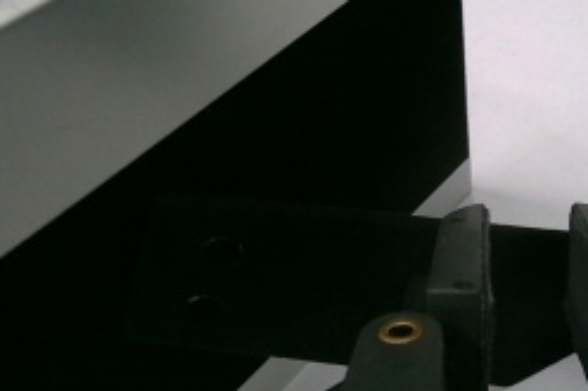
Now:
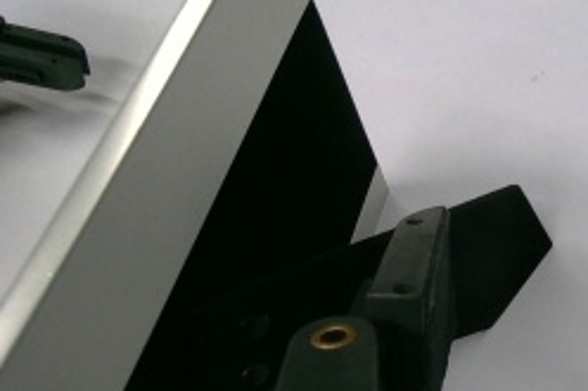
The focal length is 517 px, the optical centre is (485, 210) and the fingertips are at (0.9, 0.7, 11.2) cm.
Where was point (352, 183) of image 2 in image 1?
[429, 163]
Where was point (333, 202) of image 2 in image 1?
[397, 169]
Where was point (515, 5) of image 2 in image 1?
out of view
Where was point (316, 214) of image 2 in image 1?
[372, 172]
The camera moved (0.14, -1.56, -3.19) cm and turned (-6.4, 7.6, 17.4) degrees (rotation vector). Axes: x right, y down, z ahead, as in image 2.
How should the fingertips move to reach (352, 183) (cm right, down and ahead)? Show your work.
In image 1: (429, 163)
Lens distortion: small
Without the rotation = (429, 163) rotated by (6.4, -7.6, -17.4) degrees = (337, 133)
Shift in y = 133 − 183 = -50 px
Pixels from centre = 133 − 210 = -77 px
Depth = (focal length × move down − pixels from centre × move ahead) ÷ shift = (517 × (-1.56) − (-77) × (-3.19)) ÷ (-50) = (-806.52 − 245.63) ÷ (-50) = -1052.15 ÷ (-50) = 21.0 cm
Right of the camera = (x − centre x) × depth ÷ focal length = (352 − 485) × 21.0 ÷ 517 = -5.4 cm
Down from the camera = (y − centre y) × depth ÷ focal length = (183 − 210) × 21.0 ÷ 517 = -1.1 cm
Offset = (right, down, depth) − fingertips = (-5.4, -1.1, 21.0) − (0.9, 0.7, 11.2) = (-6.3, -1.8, 9.8) cm
If I closed now, would that point be between the fingertips? no
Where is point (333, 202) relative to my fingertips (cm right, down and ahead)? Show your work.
In image 1: (397, 169)
Lens distortion: small
Without the rotation = (397, 169) rotated by (6.4, -7.6, -17.4) degrees = (306, 149)
Shift in y = 149 − 202 = -53 px
Pixels from centre = 149 − 210 = -61 px
Depth = (focal length × move down − pixels from centre × move ahead) ÷ shift = (517 × (-1.56) − (-61) × (-3.19)) ÷ (-53) = (-806.52 − 194.59) ÷ (-53) = -1001.11 ÷ (-53) = 18.9 cm
Right of the camera = (x − centre x) × depth ÷ focal length = (333 − 485) × 18.9 ÷ 517 = -5.6 cm
Down from the camera = (y − centre y) × depth ÷ focal length = (202 − 210) × 18.9 ÷ 517 = -0.3 cm
Offset = (right, down, depth) − fingertips = (-5.6, -0.3, 18.9) − (0.9, 0.7, 11.2) = (-6.5, -1.0, 7.7) cm
If I closed now, would that point be between the fingertips? no
